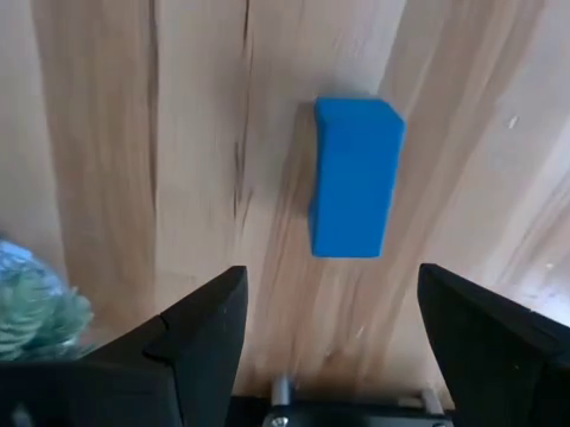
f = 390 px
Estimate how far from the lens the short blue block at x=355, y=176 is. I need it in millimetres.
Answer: 146 millimeters
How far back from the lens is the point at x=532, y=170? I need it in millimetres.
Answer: 183 millimeters
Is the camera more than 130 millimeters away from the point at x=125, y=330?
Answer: Yes
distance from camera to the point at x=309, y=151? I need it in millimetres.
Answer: 175 millimeters
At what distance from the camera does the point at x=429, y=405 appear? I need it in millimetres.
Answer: 256 millimeters
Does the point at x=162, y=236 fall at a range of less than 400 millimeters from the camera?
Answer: Yes
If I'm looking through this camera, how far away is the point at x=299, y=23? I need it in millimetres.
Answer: 147 millimeters
